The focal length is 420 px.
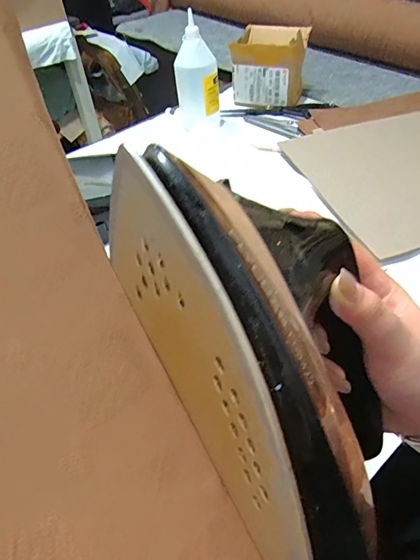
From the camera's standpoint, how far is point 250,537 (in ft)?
0.597

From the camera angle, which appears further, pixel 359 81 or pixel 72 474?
pixel 359 81

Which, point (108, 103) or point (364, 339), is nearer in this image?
point (364, 339)

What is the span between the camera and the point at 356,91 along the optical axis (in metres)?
0.906

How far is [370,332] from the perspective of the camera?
23.1 centimetres

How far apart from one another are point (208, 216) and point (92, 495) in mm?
111

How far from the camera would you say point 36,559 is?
0.461ft

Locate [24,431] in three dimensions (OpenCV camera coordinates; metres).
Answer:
(-0.066, 0.054, 0.149)

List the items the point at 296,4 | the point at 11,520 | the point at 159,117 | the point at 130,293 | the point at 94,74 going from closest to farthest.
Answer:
the point at 11,520
the point at 130,293
the point at 159,117
the point at 296,4
the point at 94,74

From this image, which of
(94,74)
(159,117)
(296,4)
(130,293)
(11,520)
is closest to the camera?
(11,520)

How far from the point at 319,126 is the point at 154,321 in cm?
68.4

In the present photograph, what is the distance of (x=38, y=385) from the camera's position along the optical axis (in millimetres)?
156

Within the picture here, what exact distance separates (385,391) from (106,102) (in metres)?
1.988

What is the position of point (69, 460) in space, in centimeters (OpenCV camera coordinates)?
(-5.2, 6.6, 15.4)

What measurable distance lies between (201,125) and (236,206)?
74.6cm

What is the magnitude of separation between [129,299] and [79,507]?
82 millimetres

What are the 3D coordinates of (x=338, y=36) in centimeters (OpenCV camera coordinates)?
(30.7, -58.1, 100.1)

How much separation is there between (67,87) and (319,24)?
3.647 feet

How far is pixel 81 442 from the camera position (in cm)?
15.8

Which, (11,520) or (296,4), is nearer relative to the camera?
(11,520)

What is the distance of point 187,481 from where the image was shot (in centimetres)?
17.5

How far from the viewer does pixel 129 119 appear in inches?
80.01

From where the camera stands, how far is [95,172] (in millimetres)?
663
